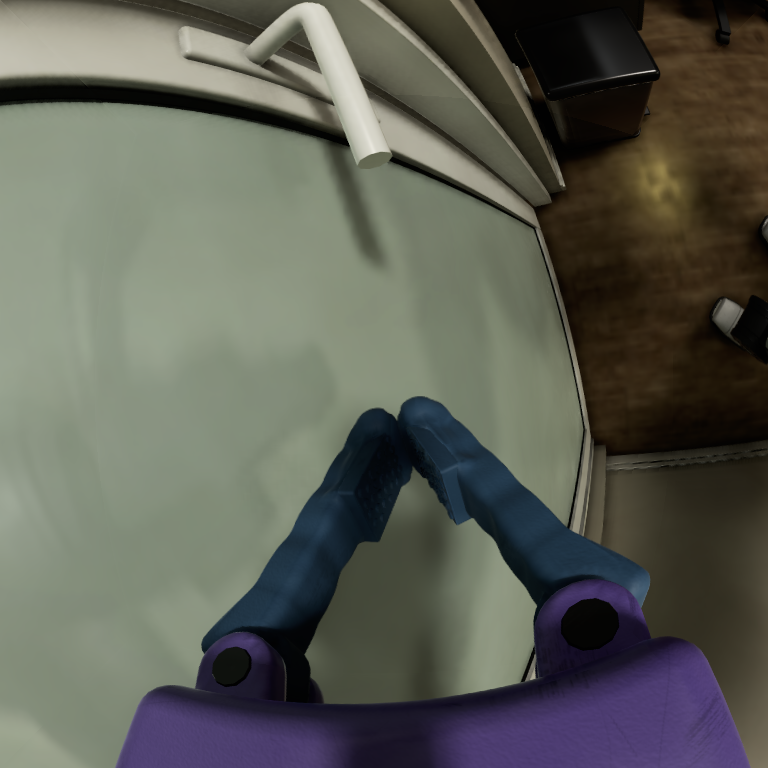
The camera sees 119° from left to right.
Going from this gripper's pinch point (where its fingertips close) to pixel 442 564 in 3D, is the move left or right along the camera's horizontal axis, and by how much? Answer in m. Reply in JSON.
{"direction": "right", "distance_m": 0.036}

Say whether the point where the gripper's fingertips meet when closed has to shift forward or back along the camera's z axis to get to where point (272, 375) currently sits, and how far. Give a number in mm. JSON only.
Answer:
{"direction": "forward", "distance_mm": 27}

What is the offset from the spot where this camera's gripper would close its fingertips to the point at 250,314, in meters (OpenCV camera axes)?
(-0.068, -0.050, 0.021)

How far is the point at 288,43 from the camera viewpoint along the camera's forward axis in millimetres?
205

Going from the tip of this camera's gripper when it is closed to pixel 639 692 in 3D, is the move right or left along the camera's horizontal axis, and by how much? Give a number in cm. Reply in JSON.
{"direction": "right", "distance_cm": 1.9}

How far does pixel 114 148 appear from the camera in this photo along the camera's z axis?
0.103m

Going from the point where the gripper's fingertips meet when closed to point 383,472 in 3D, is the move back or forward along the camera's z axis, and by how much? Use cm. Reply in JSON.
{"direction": "back", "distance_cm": 2.1}

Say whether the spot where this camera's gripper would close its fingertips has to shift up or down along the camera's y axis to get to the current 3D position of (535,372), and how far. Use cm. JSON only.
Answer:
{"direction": "up", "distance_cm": 3.8}

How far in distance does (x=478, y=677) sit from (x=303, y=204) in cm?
42.3

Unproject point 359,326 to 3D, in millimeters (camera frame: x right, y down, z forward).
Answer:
(-15, -34, 218)

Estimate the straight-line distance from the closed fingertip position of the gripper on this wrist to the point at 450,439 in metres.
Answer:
0.033

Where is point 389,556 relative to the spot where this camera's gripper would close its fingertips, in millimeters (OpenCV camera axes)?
(-4, 84, 69)

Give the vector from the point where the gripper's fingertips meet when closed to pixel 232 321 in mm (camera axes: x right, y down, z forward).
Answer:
(-73, -45, 13)

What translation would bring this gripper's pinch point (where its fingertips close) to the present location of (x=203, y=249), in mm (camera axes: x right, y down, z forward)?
(-86, -76, 4)

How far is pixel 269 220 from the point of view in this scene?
17.2 cm

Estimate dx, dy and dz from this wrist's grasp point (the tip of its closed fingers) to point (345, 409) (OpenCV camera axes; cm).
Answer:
(-2.8, -0.5, 6.2)

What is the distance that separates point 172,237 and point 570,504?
0.841 metres

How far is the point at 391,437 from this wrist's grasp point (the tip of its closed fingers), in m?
0.015

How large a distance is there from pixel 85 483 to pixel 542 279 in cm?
96.9

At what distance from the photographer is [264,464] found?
149 mm
